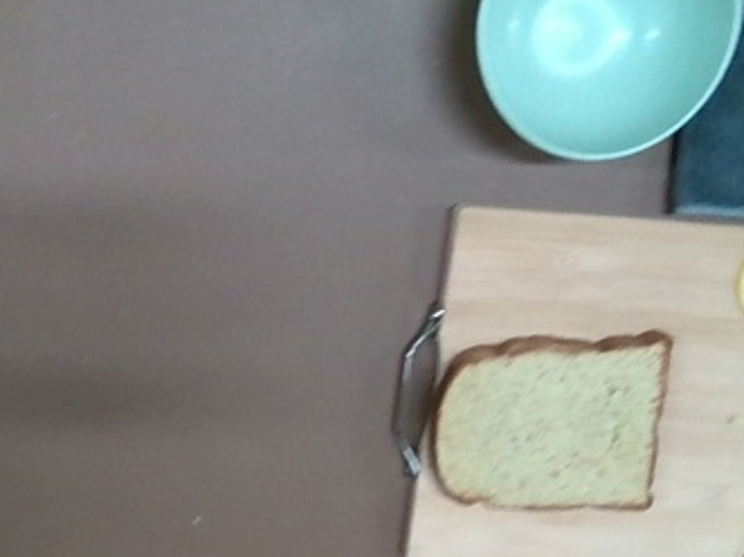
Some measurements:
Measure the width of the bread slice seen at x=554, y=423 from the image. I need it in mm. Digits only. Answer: 147
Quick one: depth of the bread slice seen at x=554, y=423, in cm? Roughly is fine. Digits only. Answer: 56
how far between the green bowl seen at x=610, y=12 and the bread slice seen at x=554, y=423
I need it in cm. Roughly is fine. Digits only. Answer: 24
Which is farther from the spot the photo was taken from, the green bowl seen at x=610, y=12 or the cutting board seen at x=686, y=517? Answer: cutting board
